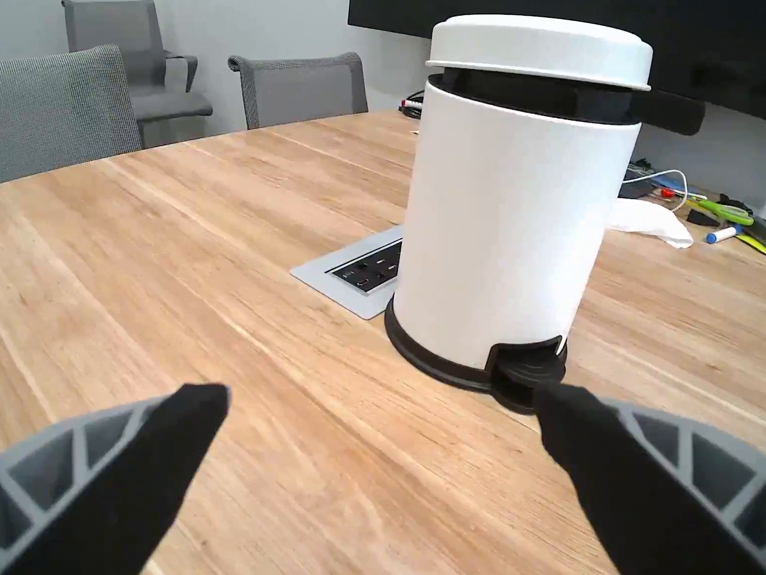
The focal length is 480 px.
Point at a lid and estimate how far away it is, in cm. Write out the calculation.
Position in the image: (504, 43)
Edge pixels: (432, 35), (651, 60)
Apparent size = √((651 − 432)² + (60 − 35)²) = 220 px
Actual size ≈ 14.8 cm
Depth = focal length × actual size ÷ apparent size = 480 × 14.8 ÷ 220 = 32.3 cm
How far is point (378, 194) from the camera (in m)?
0.79
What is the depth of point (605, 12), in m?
0.98
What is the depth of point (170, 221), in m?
0.61
